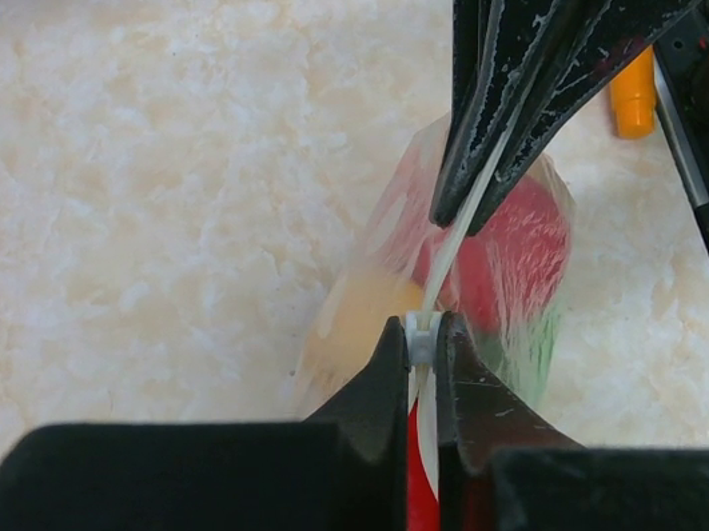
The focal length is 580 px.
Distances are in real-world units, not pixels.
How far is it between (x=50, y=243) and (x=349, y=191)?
0.750ft

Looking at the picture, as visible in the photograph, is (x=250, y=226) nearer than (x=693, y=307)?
No

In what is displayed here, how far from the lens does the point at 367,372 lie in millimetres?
105

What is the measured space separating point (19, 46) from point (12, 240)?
0.18m

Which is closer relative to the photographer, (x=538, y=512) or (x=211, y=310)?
(x=538, y=512)

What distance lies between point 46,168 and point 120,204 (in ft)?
0.24

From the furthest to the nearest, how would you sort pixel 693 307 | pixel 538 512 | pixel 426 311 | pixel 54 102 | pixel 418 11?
pixel 54 102 → pixel 418 11 → pixel 693 307 → pixel 426 311 → pixel 538 512

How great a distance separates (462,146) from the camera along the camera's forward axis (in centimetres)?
13.0

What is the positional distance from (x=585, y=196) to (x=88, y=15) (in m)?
0.44

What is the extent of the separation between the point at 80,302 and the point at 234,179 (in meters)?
0.14

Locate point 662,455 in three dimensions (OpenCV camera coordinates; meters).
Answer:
(0.018, 0.011, 0.032)

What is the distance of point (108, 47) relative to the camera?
50.4 centimetres

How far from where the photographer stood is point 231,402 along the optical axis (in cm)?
40.9

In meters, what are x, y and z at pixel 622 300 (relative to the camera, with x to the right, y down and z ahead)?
(0.186, 0.025, 0.381)

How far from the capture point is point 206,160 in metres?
0.46

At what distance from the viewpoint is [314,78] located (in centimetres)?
46.5

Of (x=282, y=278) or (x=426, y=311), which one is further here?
(x=282, y=278)

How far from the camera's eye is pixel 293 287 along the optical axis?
423 millimetres

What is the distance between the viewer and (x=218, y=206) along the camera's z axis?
1.473 ft

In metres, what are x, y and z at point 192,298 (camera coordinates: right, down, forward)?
(-0.114, 0.023, 0.433)

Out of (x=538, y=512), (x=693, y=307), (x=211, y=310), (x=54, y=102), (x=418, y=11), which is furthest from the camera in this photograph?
(x=54, y=102)

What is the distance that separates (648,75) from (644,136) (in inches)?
1.75

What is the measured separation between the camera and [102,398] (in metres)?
0.42
